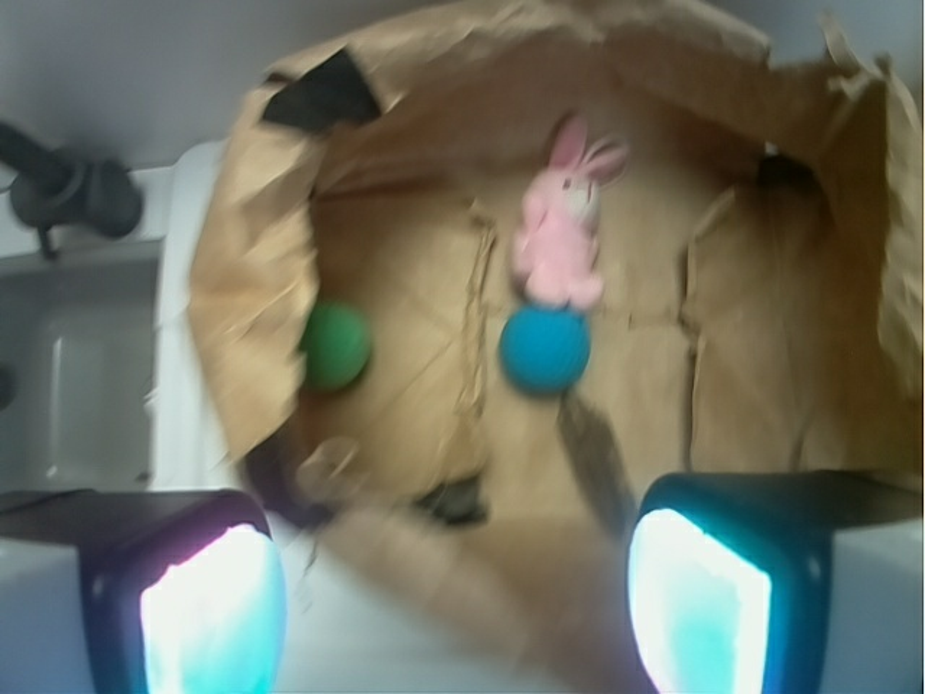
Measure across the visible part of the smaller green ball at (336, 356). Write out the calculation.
Real size ≈ 4.0 cm
Edge pixels: (336, 302), (336, 391)
Size in pixels = 391 − 302 = 89 px
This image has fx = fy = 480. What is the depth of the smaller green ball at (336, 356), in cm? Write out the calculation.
Depth = focal length × real size ÷ size in pixels = 480 × 4.0 ÷ 89 = 21.6 cm
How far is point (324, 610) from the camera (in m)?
0.232
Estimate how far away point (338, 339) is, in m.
0.211
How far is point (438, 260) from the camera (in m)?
0.242
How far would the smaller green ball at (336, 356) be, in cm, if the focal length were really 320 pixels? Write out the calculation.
Depth = focal length × real size ÷ size in pixels = 320 × 4.0 ÷ 89 = 14.4 cm
